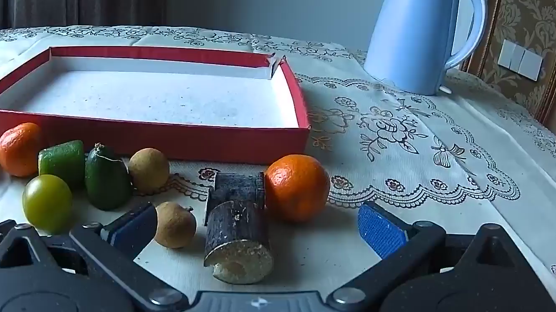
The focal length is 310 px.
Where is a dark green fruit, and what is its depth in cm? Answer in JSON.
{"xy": [106, 175], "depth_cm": 17.7}
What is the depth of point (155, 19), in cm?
130.2
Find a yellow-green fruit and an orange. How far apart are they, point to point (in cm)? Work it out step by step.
Yellow-green fruit: pixel (148, 165), depth ≈ 19.7 cm
Orange: pixel (296, 180), depth ≈ 18.1 cm
Difference across the image ≈ 9.5 cm
Depth difference = 19.7 - 18.1 = 1.6 cm
Straight-line distance = sqrt(difference across the image^2 + depth difference^2) = sqrt(9.5^2 + 1.6^2) = 9.6 cm
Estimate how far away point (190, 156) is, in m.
0.23
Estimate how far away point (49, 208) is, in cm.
14.5
